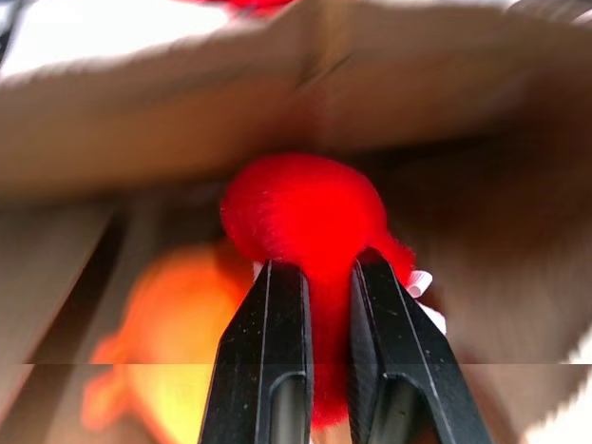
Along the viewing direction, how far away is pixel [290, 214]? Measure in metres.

0.089

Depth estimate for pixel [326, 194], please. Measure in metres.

0.093

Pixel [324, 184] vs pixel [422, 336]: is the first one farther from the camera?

Yes

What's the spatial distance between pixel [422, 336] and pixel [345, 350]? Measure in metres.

0.019

